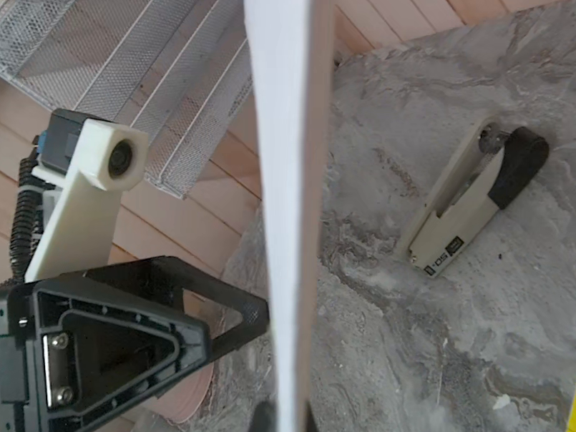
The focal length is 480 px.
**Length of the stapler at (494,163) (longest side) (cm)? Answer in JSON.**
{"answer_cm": 14.3}

